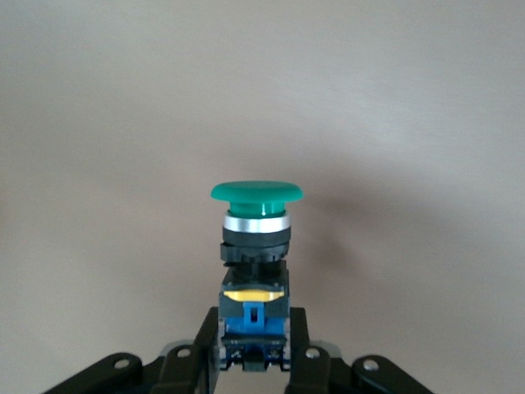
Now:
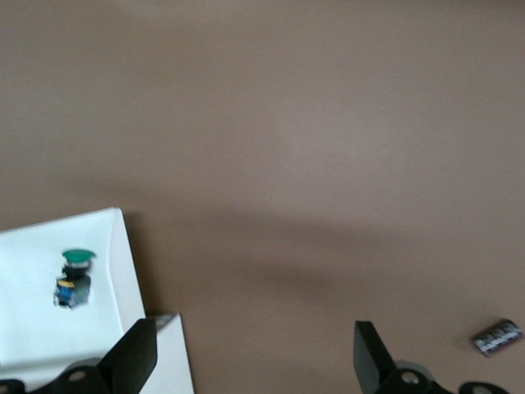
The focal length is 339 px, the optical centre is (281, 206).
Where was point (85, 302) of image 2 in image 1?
out of view
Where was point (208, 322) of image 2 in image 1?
out of view
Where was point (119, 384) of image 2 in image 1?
on the gripper
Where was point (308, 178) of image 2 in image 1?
[149, 127]
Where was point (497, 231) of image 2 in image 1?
[425, 314]
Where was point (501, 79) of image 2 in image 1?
out of view
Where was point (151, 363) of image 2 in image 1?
on the gripper
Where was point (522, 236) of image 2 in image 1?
[464, 336]
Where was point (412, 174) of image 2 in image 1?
[315, 174]
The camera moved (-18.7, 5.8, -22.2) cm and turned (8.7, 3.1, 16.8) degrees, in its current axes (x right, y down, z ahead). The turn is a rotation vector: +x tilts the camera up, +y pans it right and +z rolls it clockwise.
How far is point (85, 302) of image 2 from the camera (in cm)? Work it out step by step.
Same point in image 1: out of view, so can't triangulate
Depth by eye ≈ 49.9 cm
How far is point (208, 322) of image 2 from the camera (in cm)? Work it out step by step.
Same point in image 1: out of view, so can't triangulate
Depth by eye ≈ 56.6 cm
